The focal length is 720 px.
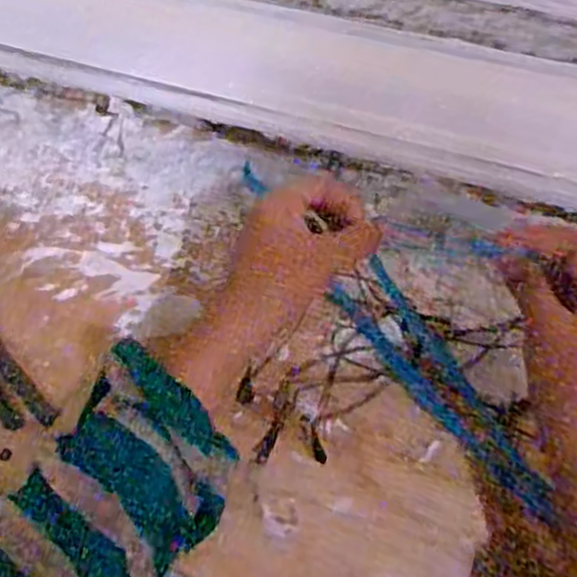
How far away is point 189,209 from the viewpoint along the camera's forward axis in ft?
1.70

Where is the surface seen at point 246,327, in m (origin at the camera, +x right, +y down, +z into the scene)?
(-0.029, 0.023, 0.471)

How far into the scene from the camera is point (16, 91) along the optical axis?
548 mm

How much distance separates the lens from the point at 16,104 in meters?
0.54

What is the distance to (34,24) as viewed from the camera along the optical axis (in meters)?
0.61

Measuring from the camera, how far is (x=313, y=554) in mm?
420

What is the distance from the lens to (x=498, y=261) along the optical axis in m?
0.52

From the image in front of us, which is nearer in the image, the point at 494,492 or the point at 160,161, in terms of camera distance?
the point at 494,492

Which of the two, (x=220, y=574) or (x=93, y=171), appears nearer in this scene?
(x=220, y=574)

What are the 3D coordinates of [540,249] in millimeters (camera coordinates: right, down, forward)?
(162, -30, 518)

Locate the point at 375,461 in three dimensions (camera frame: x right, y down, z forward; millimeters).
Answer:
(45, 94, 447)

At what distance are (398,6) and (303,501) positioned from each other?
413 millimetres

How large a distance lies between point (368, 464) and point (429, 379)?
0.215 ft

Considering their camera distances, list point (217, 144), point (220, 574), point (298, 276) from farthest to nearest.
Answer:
point (217, 144), point (298, 276), point (220, 574)

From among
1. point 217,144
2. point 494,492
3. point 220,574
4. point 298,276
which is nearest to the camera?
point 220,574

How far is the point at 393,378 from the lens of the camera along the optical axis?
47.1 cm

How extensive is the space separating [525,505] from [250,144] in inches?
11.27

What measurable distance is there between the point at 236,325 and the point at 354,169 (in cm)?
15.0

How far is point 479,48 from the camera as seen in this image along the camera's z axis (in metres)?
0.63

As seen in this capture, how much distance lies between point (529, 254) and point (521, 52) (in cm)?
20.7

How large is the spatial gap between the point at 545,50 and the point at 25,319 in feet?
1.53

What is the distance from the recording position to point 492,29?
0.61m
